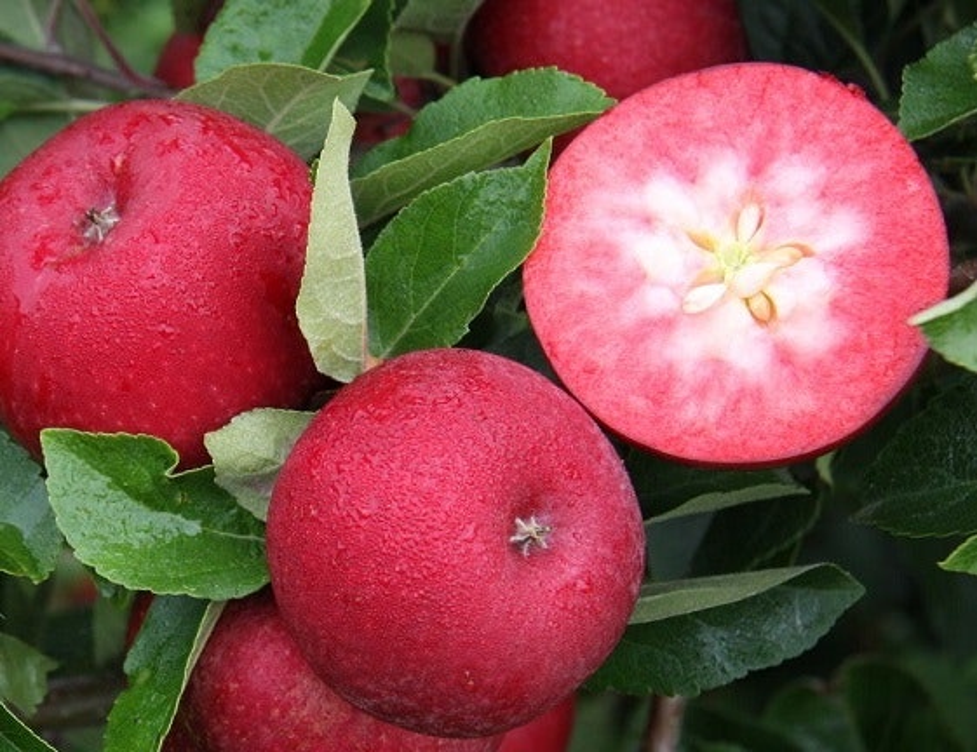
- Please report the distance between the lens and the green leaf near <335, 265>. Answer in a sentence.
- I'd estimate 19.4 inches.
